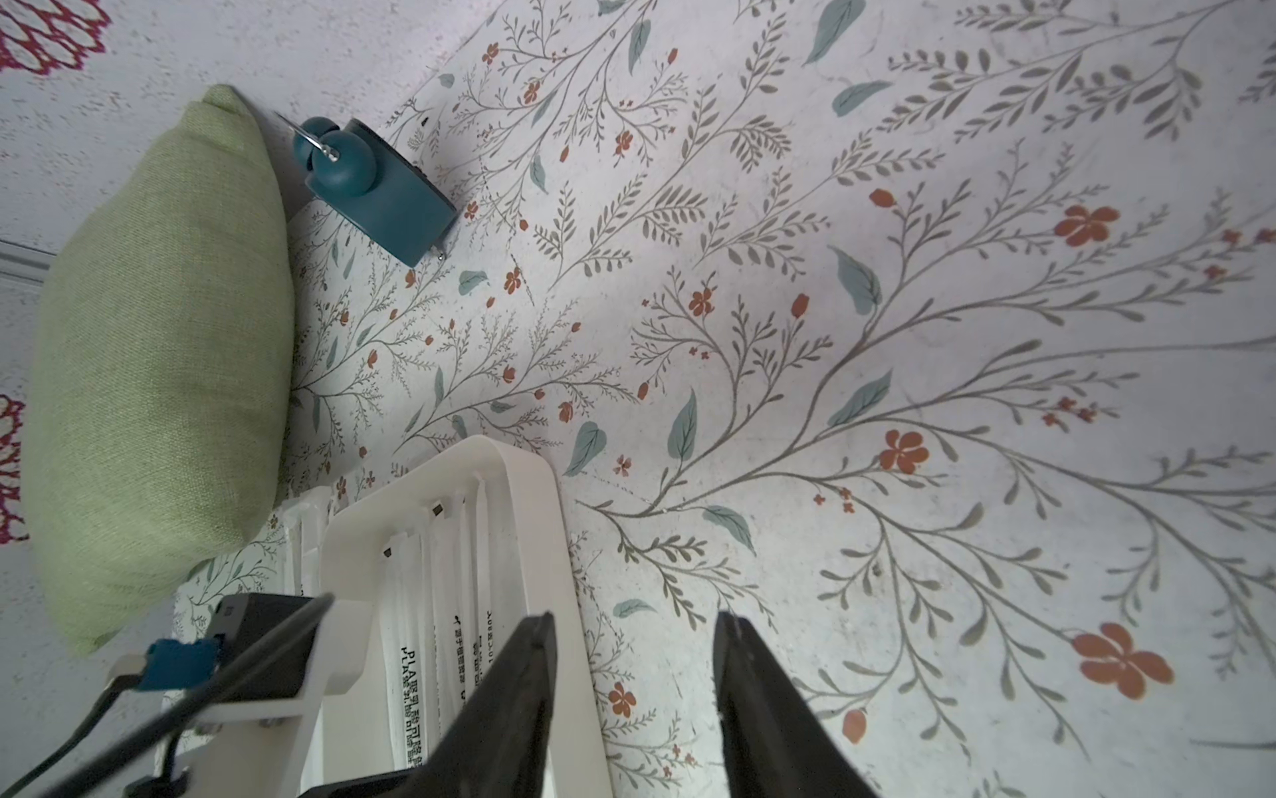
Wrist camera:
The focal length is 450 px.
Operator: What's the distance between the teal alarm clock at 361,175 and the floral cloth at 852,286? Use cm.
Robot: Estimated: 30 cm.
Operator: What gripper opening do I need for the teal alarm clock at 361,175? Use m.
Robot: Approximately 0.05 m.
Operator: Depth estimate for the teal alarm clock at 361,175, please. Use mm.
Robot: The teal alarm clock at 361,175 sits about 286 mm away.
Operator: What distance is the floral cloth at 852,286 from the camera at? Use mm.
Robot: I'd say 186 mm.
